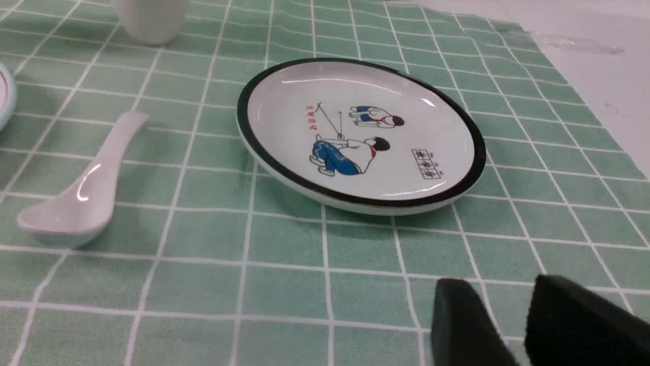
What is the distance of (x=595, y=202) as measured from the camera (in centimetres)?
37.1

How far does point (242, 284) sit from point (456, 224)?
15.5 cm

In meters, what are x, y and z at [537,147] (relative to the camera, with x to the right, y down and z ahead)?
(0.183, -0.039, 0.417)

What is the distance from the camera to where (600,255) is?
32.7cm

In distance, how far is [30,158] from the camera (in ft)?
0.981

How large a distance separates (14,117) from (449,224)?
314mm

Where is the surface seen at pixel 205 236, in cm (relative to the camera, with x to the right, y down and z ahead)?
(-7.7, 2.7, 27.8)

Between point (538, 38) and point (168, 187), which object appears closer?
point (168, 187)

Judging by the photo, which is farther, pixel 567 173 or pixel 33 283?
pixel 567 173

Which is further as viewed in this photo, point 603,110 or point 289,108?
point 603,110

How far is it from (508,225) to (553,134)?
15.5cm

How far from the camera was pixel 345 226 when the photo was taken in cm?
30.5

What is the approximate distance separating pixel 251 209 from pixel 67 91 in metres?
0.184

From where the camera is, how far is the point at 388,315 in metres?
0.259

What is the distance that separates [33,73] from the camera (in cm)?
36.6

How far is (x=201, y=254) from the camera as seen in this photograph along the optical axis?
26.8 cm

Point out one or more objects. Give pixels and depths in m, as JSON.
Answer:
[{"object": "plain spoon", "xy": [86, 193], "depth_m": 0.280}, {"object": "white plate", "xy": [285, 101], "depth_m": 0.382}]

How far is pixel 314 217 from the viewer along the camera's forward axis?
306mm
